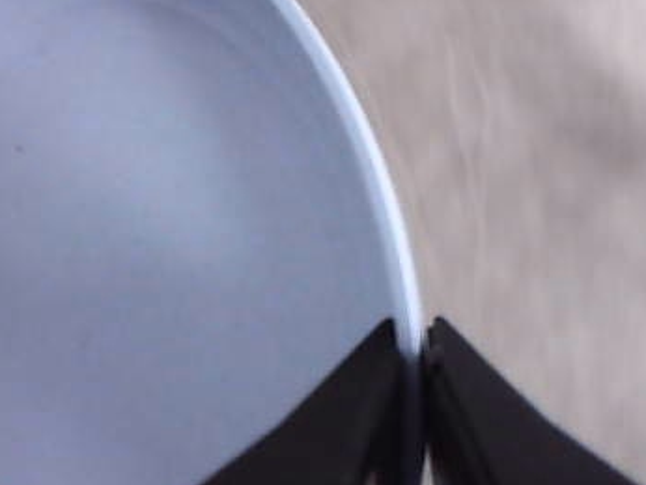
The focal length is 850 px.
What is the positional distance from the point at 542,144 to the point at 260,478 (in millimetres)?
515

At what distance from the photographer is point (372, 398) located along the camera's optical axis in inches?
4.06

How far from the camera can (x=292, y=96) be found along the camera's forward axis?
15.3cm

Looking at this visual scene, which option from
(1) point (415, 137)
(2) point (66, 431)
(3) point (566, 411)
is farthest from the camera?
(1) point (415, 137)

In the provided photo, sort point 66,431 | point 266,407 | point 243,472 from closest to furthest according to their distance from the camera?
point 243,472
point 266,407
point 66,431

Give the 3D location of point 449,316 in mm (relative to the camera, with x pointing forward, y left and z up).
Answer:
(495, -74, -43)

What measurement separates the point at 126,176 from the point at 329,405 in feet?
0.32

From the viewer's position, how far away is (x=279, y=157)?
0.521 ft

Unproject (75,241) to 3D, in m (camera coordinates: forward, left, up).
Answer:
(0.190, 0.053, 0.001)

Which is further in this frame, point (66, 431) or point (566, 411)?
point (566, 411)

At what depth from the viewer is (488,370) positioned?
0.11m

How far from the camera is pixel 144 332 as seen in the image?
0.601 feet

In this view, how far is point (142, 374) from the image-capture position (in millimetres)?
183

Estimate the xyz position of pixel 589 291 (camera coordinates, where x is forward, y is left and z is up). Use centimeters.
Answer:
(53.6, -17.1, -3.2)

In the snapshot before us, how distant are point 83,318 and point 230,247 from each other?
4.3 centimetres

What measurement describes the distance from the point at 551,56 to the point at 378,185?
51.3 cm

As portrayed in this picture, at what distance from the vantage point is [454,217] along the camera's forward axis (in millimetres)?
522

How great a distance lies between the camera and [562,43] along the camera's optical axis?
0.62 m

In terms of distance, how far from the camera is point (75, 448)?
191 mm

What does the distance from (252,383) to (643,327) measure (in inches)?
17.17

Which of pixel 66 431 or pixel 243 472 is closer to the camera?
pixel 243 472

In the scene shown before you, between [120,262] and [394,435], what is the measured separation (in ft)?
0.30
